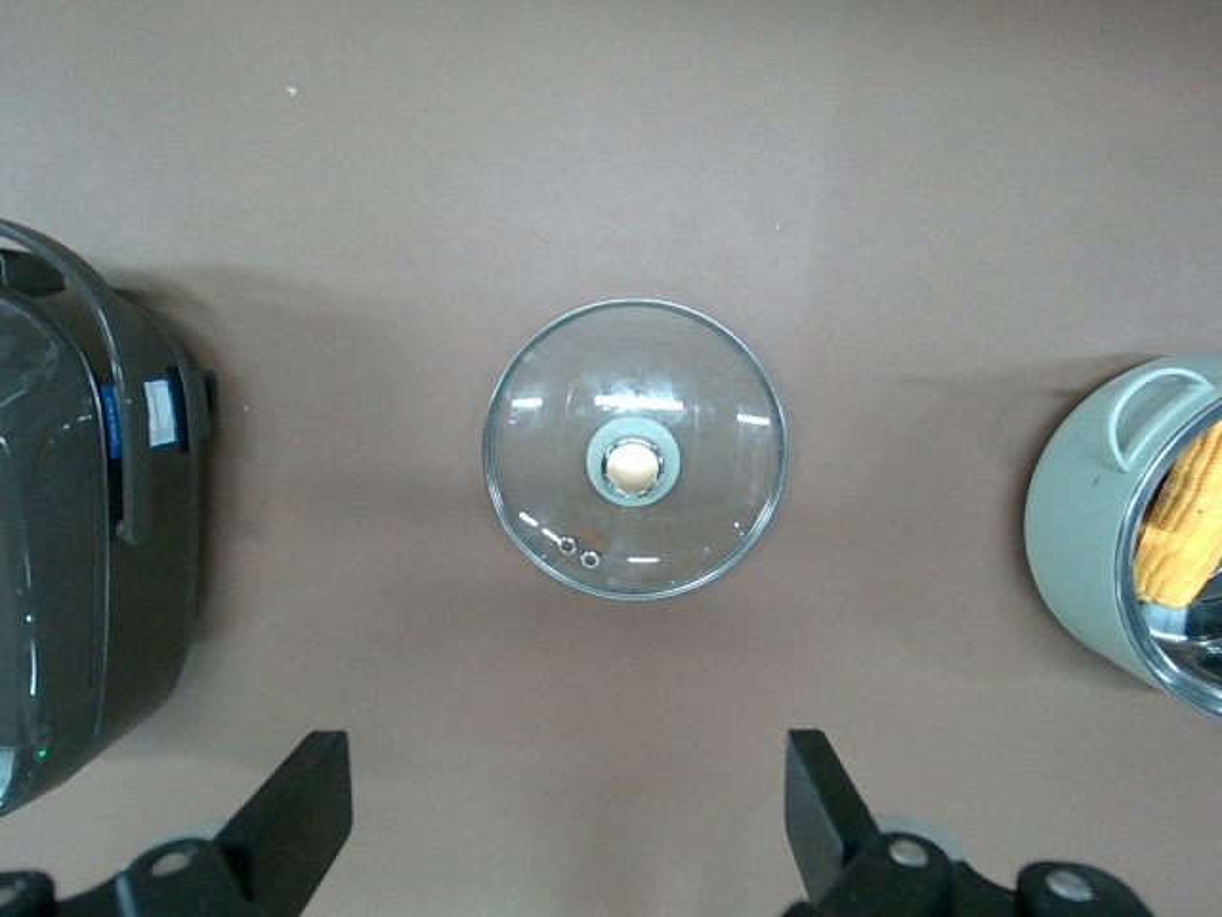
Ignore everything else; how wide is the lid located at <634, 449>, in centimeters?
23.7 cm
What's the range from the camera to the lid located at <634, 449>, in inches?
20.9 in
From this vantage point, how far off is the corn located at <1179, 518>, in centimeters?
49.7 cm
